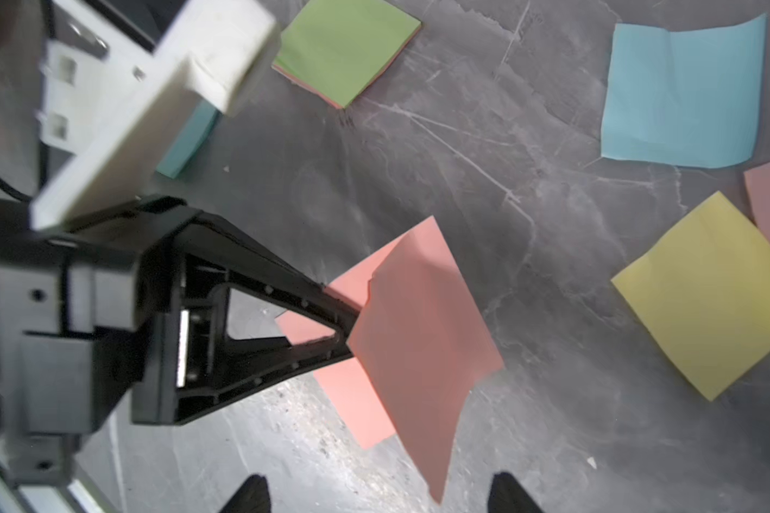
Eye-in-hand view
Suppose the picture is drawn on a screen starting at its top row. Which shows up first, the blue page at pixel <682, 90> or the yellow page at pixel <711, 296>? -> the blue page
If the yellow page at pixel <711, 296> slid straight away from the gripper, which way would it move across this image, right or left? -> right
